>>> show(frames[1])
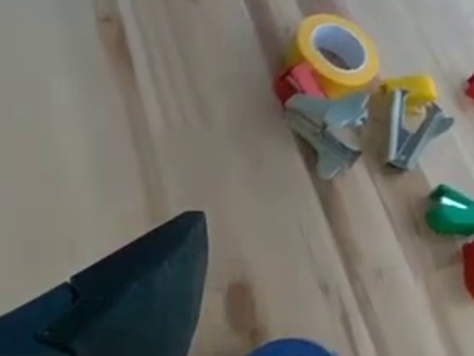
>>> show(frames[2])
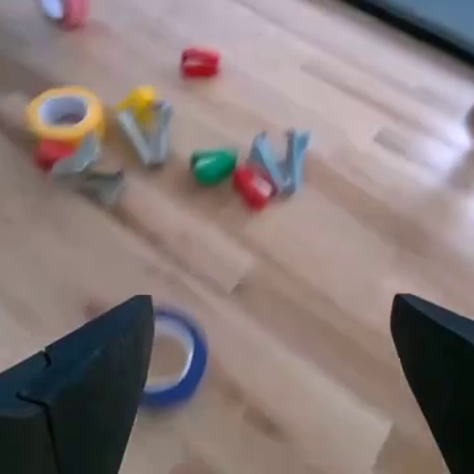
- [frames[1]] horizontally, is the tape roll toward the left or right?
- right
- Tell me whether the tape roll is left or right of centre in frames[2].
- left
